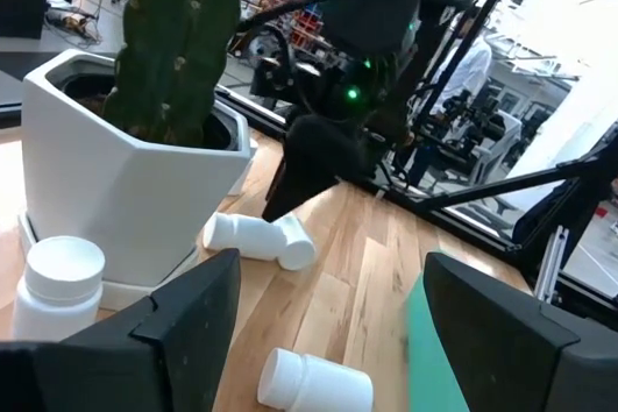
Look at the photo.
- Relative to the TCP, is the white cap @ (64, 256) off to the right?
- No.
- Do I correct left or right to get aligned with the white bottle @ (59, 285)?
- Left.
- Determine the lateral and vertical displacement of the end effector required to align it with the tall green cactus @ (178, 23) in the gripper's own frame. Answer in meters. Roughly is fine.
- 0.08 meters left, then 0.08 meters up.
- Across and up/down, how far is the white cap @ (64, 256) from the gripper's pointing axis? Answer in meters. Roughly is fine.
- 0.14 meters left, then 0.04 meters down.
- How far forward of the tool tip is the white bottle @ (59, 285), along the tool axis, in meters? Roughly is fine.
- 0.06 meters.
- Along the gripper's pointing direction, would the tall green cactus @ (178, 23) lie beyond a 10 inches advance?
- No.
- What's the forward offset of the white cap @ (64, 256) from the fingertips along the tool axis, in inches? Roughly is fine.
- 3 inches.
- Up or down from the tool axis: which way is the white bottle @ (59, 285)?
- Down.
